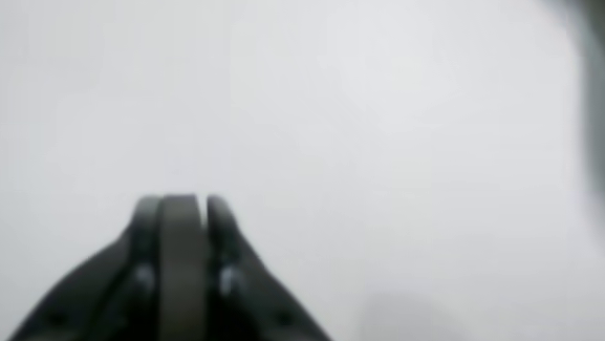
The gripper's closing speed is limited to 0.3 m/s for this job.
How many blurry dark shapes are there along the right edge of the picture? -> One
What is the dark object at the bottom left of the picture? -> The gripper
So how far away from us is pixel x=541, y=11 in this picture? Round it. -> 0.25 m
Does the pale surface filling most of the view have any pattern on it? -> No, it looks plain and almost uniformly white, with no clear pattern.
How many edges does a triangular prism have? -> Nine edges
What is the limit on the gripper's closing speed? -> The gripper's closing speed is limited to 0.3 m/s.
